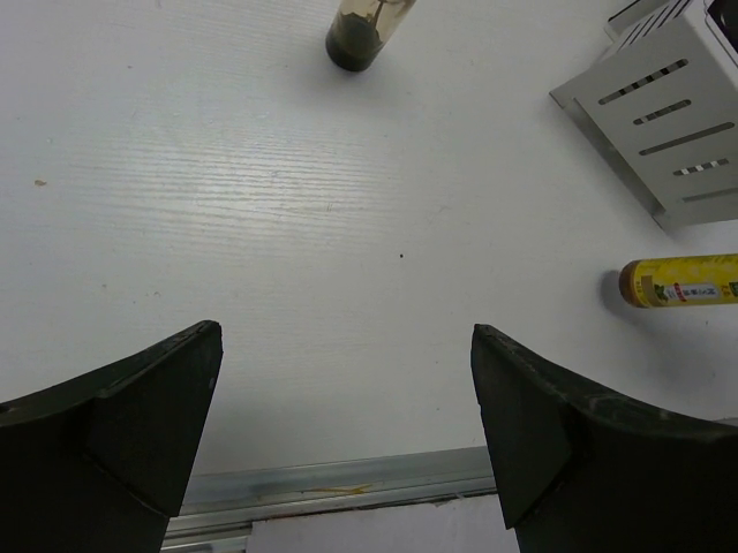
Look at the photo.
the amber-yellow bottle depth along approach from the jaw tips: 15.4 centimeters
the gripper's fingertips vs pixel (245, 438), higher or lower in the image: higher
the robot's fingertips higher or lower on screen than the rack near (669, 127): lower
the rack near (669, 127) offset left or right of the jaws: right: 26.0 centimeters
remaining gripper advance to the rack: 25.5 centimeters
